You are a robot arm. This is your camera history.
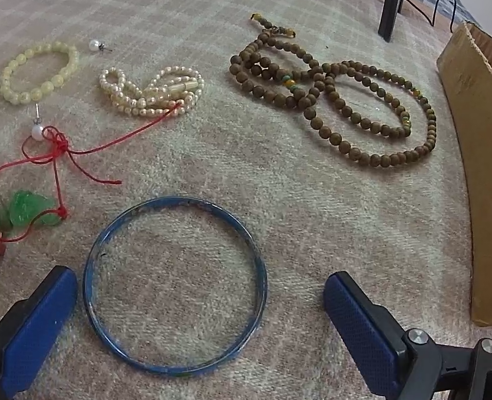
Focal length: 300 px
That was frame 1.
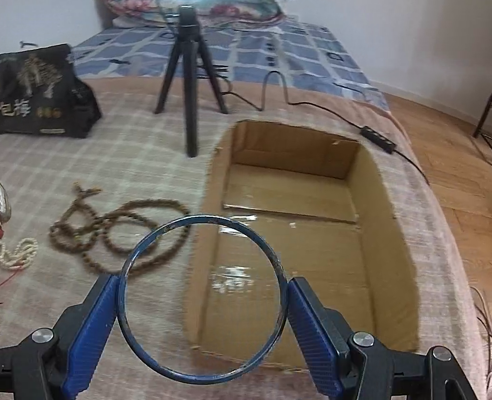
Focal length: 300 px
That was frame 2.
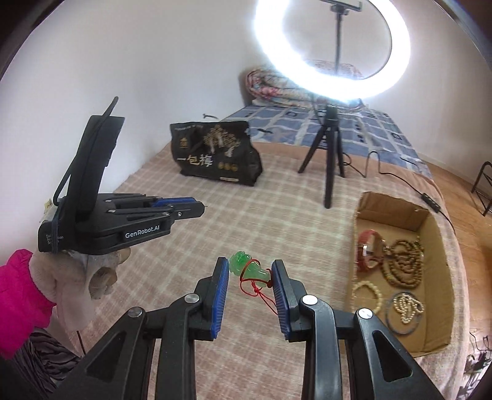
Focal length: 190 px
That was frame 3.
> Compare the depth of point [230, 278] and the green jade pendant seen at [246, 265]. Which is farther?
I'd go with point [230, 278].
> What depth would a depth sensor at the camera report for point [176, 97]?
Maybe 619 millimeters.
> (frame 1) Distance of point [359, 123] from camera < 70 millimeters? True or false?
False
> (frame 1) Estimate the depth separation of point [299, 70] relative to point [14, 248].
85 millimeters.
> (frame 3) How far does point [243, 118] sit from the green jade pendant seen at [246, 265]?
approx 940 millimeters
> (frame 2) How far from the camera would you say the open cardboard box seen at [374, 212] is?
I'd say 289 millimeters.
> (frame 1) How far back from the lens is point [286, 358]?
About 100 millimeters from the camera.
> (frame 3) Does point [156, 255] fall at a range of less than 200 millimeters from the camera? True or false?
False
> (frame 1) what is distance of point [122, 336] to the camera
Approximately 93 millimeters.
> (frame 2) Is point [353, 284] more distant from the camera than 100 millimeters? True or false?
True
